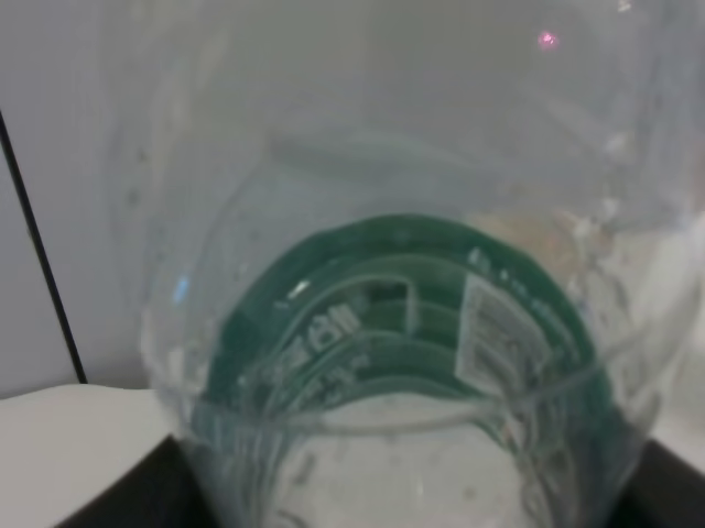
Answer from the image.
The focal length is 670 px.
(1) Camera distance of the spot at 86,26? (in cm)
Solution: 30.5 cm
(2) Camera distance of the spot at 73,348? (in cm)
Solution: 38.5 cm
(3) Camera distance of the spot at 88,470? (in cm)
Solution: 30.1 cm
(4) Camera distance of the spot at 10,343? (in cm)
Solution: 37.3 cm
